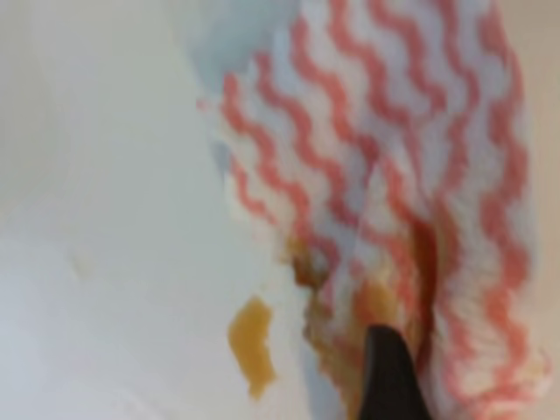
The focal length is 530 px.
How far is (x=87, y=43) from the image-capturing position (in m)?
0.192

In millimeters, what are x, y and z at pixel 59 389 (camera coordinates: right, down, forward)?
(-83, 64, 210)

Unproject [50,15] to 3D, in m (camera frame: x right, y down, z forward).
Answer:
(-0.079, -0.076, 0.194)

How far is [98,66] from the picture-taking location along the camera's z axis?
7.59 inches

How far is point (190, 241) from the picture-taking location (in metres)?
0.196

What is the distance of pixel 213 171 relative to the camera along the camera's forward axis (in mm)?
192

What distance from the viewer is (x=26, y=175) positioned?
0.202 metres

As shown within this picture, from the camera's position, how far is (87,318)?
0.205m

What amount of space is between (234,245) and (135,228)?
1.49 inches

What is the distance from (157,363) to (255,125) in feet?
0.324

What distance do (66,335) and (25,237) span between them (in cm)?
4.1

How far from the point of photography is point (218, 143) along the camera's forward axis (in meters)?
0.190

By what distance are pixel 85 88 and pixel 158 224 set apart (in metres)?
0.056

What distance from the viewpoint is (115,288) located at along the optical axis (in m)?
0.202

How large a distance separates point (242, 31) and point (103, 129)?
2.41 inches

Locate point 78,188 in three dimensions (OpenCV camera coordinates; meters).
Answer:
(-0.071, -0.014, 0.199)

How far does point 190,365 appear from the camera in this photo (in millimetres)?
201

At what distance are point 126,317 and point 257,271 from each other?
54 mm
